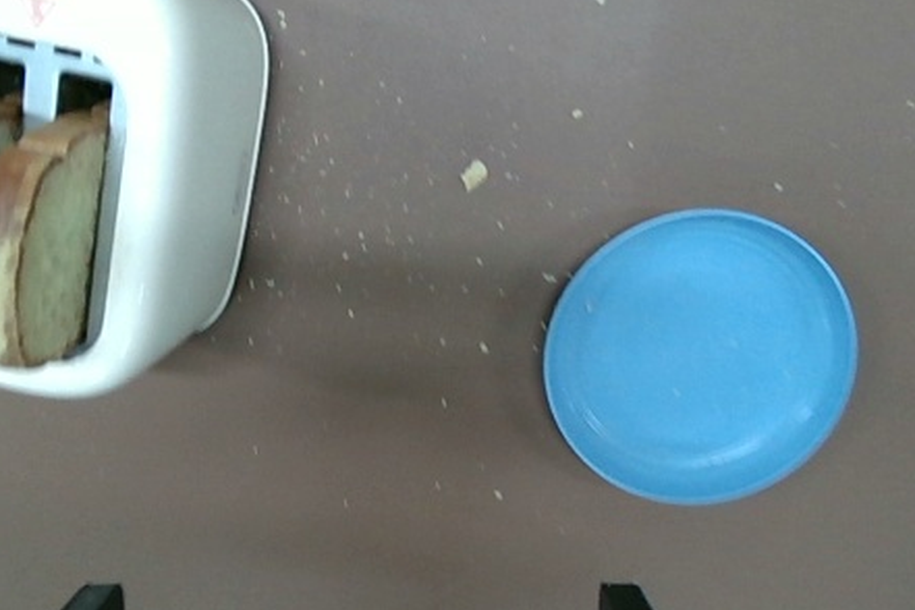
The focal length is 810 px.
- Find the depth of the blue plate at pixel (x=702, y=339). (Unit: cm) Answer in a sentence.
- The blue plate at pixel (x=702, y=339) is at a depth of 53.4 centimetres.
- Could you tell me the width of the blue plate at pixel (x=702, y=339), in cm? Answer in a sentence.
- The real-world width of the blue plate at pixel (x=702, y=339) is close to 19.8 centimetres.
